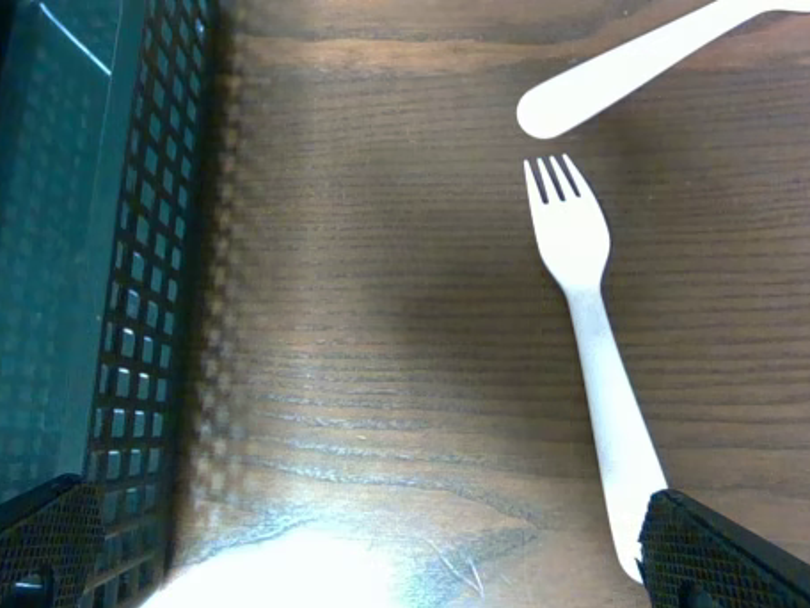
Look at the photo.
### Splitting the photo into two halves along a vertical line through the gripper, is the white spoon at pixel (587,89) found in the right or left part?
right

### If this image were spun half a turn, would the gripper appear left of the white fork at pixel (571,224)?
no

